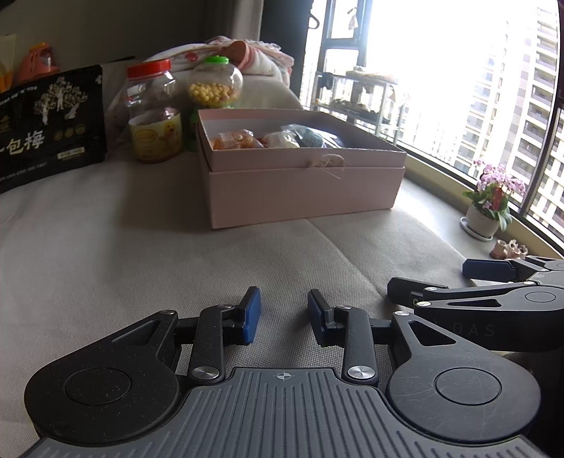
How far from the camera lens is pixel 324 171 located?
224 millimetres

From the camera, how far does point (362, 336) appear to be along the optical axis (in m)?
0.079

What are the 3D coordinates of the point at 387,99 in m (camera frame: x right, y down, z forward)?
(0.866, -1.106, 1.869)

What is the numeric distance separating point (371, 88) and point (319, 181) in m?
2.460

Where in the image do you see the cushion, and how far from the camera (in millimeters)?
(141,253), 187 millimeters

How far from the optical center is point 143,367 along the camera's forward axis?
0.057 m

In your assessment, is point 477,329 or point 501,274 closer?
point 477,329

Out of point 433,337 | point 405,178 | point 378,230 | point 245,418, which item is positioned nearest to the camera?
point 245,418

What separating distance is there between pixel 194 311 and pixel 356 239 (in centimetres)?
14.9

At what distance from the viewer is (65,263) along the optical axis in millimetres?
162

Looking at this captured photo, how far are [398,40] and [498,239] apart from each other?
2058 mm

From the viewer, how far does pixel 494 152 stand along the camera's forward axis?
1.640 meters

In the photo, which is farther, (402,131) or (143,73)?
(402,131)

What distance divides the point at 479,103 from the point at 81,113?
2596 mm

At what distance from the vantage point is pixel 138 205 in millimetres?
242

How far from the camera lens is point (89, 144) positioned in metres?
0.310

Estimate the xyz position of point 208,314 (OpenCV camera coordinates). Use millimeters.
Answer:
(-28, 31, 93)

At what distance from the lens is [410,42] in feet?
6.040
